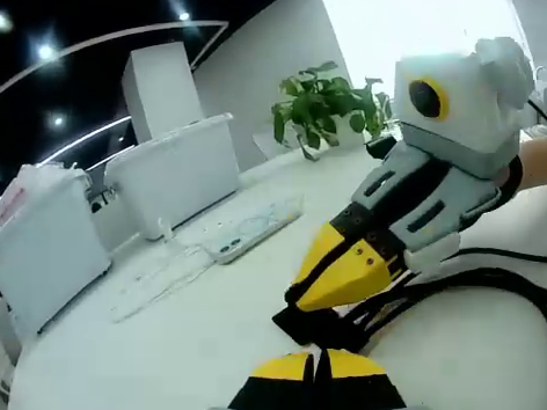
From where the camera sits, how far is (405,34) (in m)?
1.604

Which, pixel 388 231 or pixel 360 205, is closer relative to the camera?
pixel 388 231

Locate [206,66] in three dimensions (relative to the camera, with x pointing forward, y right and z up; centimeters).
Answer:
(364.8, -124.5, 238.8)

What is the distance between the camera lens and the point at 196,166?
2.181 feet

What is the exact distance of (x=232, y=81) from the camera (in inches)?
132.87

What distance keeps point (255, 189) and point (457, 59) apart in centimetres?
61.6

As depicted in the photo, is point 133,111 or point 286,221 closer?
point 286,221

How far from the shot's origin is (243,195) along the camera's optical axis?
2.202 ft

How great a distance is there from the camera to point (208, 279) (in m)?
0.282

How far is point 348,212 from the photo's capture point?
152mm

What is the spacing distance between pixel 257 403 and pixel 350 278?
0.264 feet

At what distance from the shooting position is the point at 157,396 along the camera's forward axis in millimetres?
130

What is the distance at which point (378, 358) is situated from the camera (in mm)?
108

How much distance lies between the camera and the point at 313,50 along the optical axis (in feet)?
7.556

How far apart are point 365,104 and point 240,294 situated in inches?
27.73

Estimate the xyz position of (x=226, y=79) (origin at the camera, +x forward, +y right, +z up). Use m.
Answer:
(3.441, -0.805, 1.965)

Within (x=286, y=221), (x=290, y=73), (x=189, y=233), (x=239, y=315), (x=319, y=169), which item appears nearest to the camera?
(x=239, y=315)

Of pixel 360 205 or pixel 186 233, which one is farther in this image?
pixel 186 233

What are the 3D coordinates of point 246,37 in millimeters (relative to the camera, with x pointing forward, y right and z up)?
(2852, -498, 2354)

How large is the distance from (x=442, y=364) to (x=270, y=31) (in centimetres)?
338.2

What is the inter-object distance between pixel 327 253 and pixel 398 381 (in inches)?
3.37

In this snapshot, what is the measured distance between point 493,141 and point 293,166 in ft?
2.491

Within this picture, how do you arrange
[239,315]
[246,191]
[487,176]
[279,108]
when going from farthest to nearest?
[279,108], [246,191], [239,315], [487,176]
